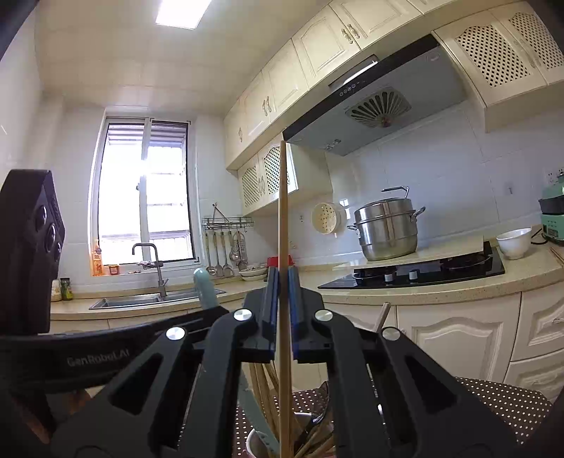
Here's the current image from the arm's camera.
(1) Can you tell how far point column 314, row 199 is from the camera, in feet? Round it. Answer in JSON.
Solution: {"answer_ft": 5}
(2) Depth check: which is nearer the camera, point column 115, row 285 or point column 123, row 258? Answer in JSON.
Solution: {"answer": "point column 115, row 285"}
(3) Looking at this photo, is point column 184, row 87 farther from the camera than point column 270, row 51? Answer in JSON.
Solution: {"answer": true}
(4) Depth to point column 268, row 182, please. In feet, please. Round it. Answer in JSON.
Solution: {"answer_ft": 5}
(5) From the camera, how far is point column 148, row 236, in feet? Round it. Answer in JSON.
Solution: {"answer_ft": 5}
